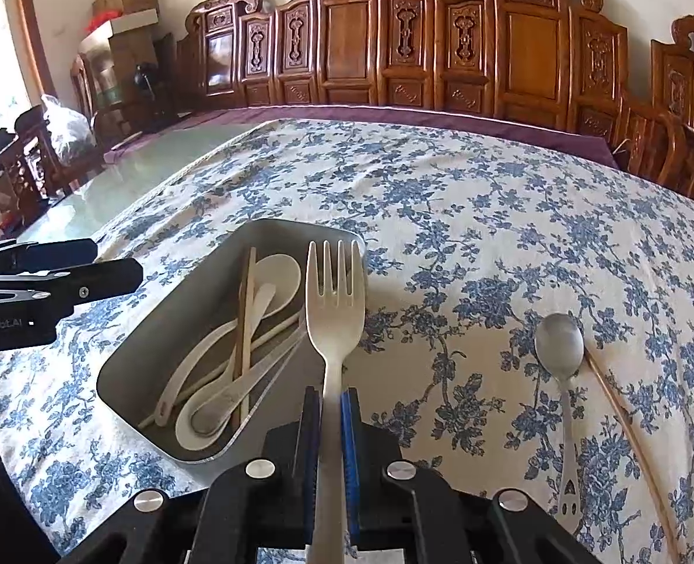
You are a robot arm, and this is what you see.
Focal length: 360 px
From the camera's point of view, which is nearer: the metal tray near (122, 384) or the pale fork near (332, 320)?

The pale fork.

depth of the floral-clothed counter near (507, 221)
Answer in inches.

~15.0 inches.

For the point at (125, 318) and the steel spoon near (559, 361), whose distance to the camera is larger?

The point at (125, 318).

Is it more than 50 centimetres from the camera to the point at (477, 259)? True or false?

False.

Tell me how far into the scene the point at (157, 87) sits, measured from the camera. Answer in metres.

~1.520 metres.

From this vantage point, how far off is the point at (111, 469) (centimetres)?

~19.1 centimetres.

